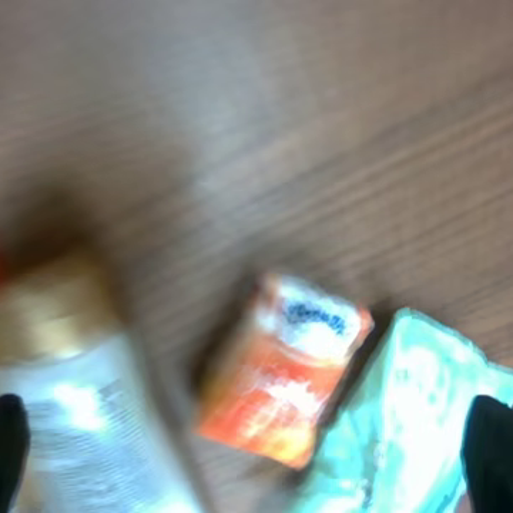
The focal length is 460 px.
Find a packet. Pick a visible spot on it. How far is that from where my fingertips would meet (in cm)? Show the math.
Where the fingertips would meet: at (233, 423), depth: about 9.5 cm
Packet: at (298, 337), depth: about 17.7 cm
Ahead = object depth - fingertip depth = 17.7 - 9.5 = 8.2 cm
Right of the fingertips: about 2.4 cm
Down from the fingertips: about -0.4 cm
Total distance = sqrt(ahead^2 + right^2 + down^2) = sqrt(8.2^2 + 2.4^2 + (-0.4)^2) = 8.6 cm
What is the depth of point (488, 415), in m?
0.082
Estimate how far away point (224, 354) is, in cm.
19.6
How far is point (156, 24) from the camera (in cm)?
18.0
